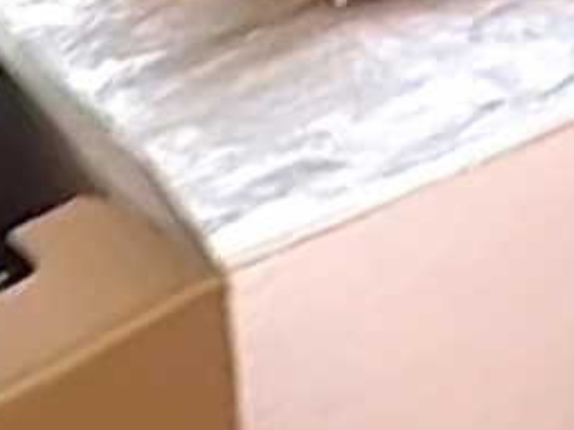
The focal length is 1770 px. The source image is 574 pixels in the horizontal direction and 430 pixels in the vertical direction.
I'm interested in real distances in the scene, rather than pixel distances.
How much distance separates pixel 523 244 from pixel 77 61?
5.306ft

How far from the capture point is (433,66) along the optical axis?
2456 mm

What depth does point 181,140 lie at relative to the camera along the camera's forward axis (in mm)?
2362

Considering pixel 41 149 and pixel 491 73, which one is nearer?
pixel 41 149

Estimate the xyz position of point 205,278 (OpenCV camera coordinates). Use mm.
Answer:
(-28, 22, 624)

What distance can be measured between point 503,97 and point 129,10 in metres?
0.548

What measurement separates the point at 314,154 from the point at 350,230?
1388 mm

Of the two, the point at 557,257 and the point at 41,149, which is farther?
the point at 557,257

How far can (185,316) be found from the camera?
2.069ft

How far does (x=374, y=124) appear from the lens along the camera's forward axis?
2.338 metres

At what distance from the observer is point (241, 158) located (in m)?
2.346

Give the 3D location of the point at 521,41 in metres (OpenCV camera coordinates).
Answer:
(0.314, -0.233, 2.458)

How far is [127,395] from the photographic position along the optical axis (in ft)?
2.074

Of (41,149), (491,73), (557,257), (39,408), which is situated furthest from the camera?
(491,73)

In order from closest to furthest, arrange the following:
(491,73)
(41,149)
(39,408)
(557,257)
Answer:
(39,408), (41,149), (557,257), (491,73)

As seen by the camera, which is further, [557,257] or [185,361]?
[557,257]

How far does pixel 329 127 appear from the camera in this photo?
7.675ft

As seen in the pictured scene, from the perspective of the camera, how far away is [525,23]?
2480 mm

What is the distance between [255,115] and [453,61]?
11.08 inches

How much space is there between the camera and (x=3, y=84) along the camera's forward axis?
2.374 ft

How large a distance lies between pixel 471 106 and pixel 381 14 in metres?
0.215

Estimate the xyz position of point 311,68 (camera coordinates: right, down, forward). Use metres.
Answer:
(0.033, -0.200, 2.462)

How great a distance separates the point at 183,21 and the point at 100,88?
16.7 centimetres
